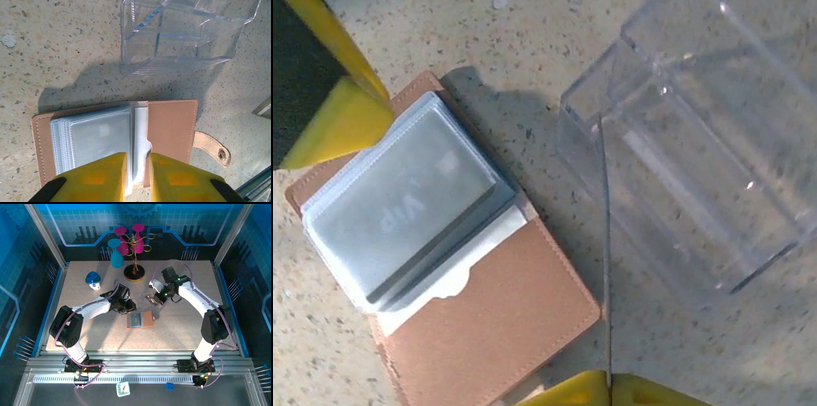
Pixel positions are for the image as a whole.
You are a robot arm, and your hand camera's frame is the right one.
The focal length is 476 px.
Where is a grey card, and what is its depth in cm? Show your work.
Location: (416, 199)
Edges: (329, 266), (474, 143)
Apparent size = sqrt((474 - 329)**2 + (266 - 143)**2) = 190 px
Real size ~ 9.5 cm
Distance = focal length * real size / apparent size = 476 * 9.5 / 190 = 23.8 cm
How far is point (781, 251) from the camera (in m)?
0.218
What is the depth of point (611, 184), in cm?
23.1
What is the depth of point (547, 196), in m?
0.236
